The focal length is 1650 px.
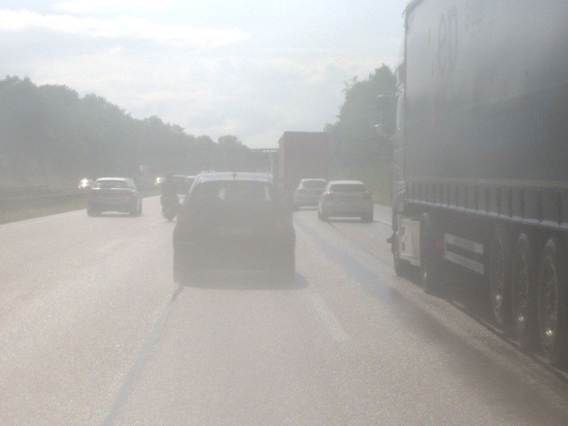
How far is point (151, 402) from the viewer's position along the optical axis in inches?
443

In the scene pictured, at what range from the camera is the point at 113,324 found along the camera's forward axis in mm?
17034

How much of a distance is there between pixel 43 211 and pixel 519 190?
150ft

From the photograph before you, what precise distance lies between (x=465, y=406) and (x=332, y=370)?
2223 mm

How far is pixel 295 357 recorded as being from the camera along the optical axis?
46.1 ft

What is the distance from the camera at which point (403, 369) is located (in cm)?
1357

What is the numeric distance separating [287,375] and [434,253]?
31.5ft

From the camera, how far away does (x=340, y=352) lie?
14.5 meters

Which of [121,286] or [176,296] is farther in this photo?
[121,286]

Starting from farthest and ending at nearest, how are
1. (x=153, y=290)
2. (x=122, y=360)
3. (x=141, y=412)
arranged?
1. (x=153, y=290)
2. (x=122, y=360)
3. (x=141, y=412)

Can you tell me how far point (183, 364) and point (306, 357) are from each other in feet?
3.47

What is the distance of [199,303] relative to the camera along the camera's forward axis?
20.3 meters

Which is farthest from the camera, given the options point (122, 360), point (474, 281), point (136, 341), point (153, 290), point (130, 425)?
point (153, 290)

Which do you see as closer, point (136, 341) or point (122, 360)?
point (122, 360)

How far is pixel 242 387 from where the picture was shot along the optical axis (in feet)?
40.3

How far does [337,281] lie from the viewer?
80.2 feet

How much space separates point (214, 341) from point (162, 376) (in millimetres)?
2784

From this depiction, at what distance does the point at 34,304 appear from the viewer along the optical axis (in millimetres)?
19722

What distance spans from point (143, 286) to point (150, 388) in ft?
35.3

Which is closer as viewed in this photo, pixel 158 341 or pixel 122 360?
pixel 122 360

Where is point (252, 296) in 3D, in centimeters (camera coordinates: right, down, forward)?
(-40, 107, 2128)

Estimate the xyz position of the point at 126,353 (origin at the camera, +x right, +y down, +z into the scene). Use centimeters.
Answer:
(-138, 122, 1440)

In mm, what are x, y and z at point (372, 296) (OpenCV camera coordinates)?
(1147, 1075, 21298)
